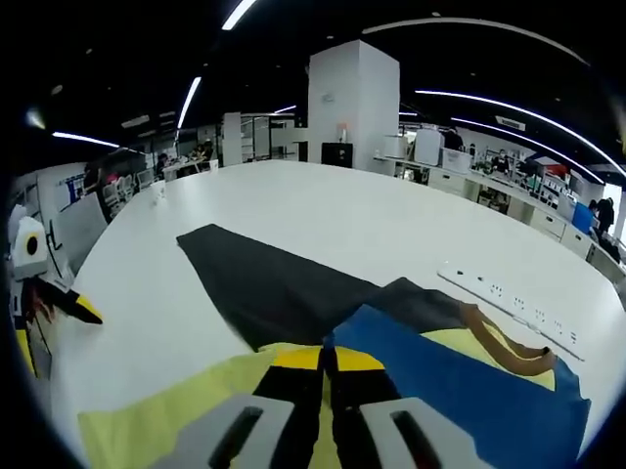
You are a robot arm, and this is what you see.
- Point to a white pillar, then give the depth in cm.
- (352,97), 195.9 cm
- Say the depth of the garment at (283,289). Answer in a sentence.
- The garment at (283,289) has a depth from the camera of 21.8 cm.
